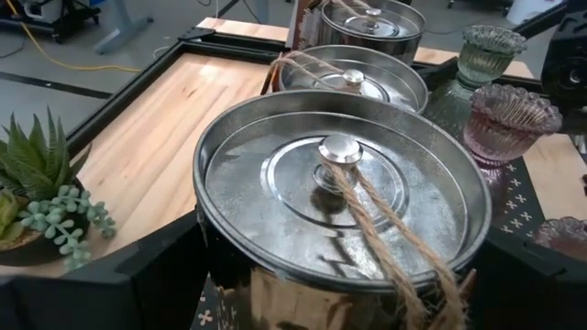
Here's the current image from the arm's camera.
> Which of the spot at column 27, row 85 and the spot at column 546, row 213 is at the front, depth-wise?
The spot at column 546, row 213
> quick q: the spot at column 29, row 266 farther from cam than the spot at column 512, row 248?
Yes
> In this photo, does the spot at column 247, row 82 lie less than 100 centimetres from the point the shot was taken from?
Yes
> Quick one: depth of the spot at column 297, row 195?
9.0 centimetres
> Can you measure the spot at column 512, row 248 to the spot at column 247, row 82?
54.7 centimetres
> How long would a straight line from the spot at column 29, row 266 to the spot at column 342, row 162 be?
37.0 centimetres
